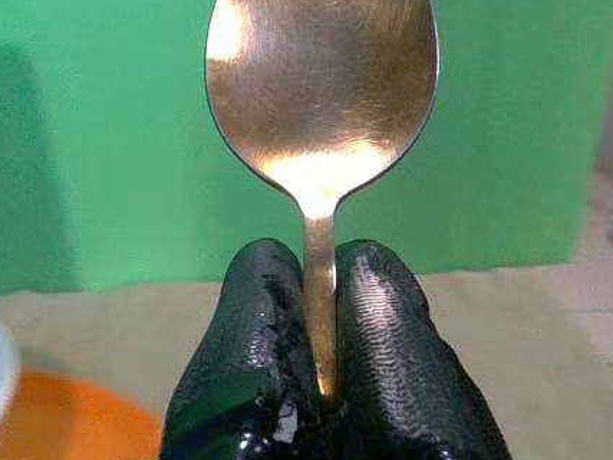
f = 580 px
* **3D dist pixel column 422, row 66 to pixel column 256, row 155:** 3.6cm.
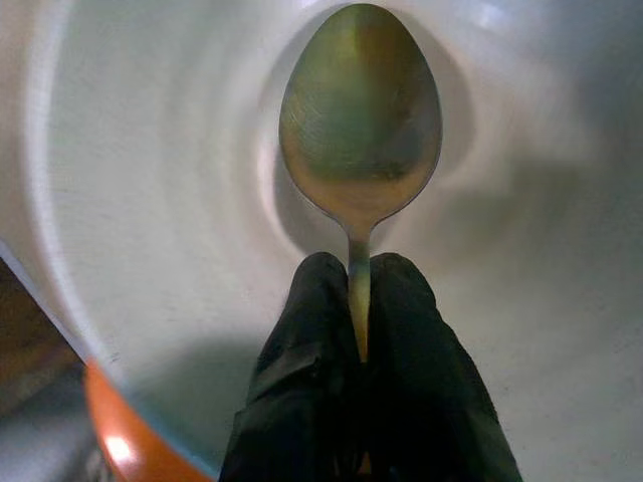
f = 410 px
* **3D dist pixel column 599, row 270 to pixel column 435, row 90:** 6.4cm.
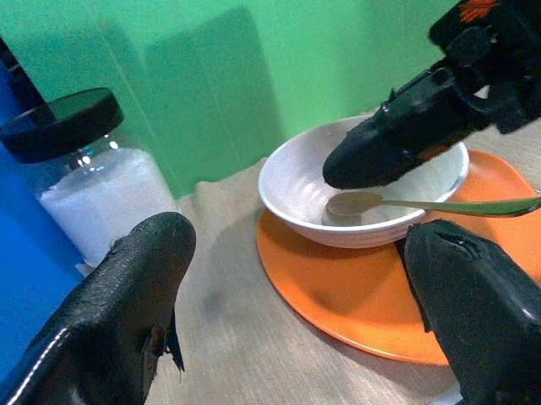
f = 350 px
* **3D dist pixel column 218, row 279 to pixel column 247, row 256:** 3.3cm.
